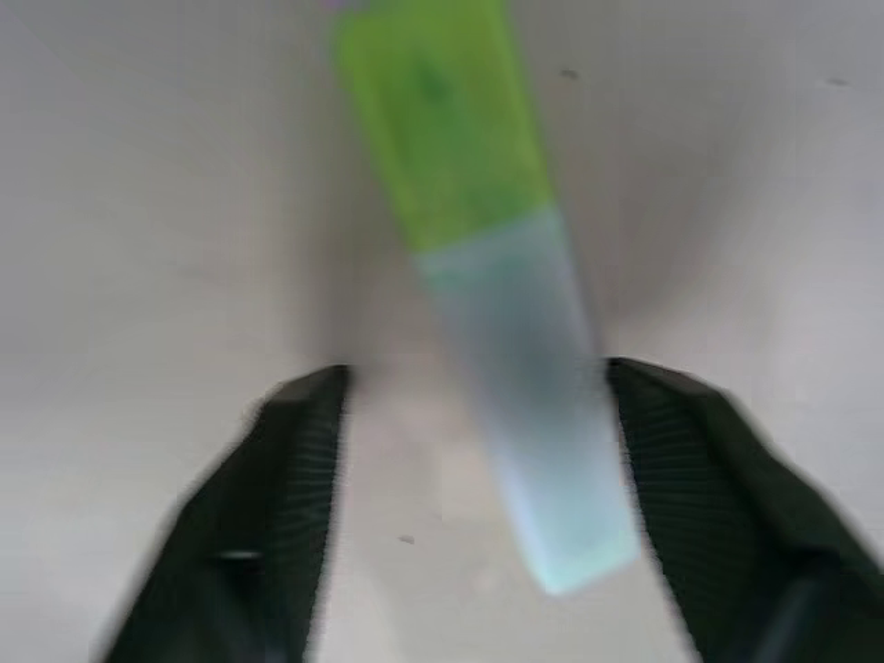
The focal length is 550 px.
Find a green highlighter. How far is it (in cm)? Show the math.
Location: (554, 401)
Edges: (435, 307), (573, 268)
Apparent size = sqrt((573 - 435)**2 + (307 - 268)**2) = 143 px
Actual size ~ 2.6 cm
Distance = focal length * actual size / apparent size = 550 * 2.6 / 143 = 10.0 cm
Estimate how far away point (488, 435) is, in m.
0.110
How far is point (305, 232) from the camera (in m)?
0.096
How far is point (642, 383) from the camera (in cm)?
8.7
